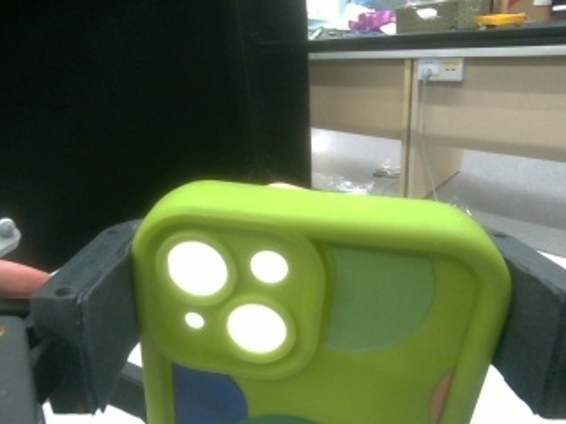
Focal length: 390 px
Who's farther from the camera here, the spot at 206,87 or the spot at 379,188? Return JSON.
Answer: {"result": "spot at 379,188"}
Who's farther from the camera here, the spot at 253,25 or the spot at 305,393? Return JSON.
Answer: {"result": "spot at 253,25"}
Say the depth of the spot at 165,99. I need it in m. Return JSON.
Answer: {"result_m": 1.22}
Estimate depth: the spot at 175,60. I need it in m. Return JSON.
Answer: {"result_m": 1.25}
